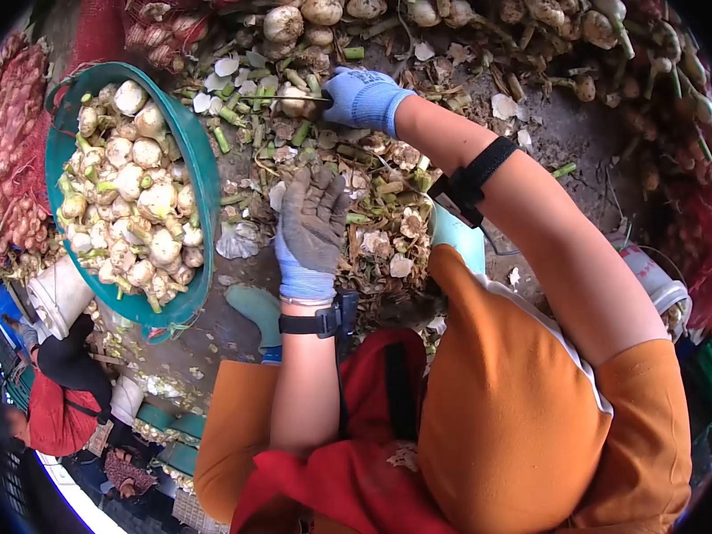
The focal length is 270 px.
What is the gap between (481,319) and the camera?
0.635 ft

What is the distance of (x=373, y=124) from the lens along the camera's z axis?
273 millimetres

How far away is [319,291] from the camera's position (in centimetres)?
31.6

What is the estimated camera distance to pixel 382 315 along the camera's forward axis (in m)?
0.49

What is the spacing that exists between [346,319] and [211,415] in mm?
324

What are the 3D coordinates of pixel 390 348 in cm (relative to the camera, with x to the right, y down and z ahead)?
(5.0, 11.8, 38.0)

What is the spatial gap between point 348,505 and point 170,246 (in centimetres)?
37.6

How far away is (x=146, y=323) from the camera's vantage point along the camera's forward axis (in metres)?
0.45

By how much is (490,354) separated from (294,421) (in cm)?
23.3

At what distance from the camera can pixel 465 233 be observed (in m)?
0.42

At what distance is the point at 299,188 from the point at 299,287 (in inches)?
4.51

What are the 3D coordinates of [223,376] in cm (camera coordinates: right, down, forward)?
(-26.1, 21.7, 46.5)

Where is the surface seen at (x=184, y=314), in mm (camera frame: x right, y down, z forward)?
(-310, 85, 420)

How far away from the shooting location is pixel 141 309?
1.494 feet

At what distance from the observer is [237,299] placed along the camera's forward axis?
0.57m

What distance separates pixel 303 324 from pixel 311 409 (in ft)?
0.34

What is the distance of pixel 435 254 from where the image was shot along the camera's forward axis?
0.33 m

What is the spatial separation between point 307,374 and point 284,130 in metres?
0.34
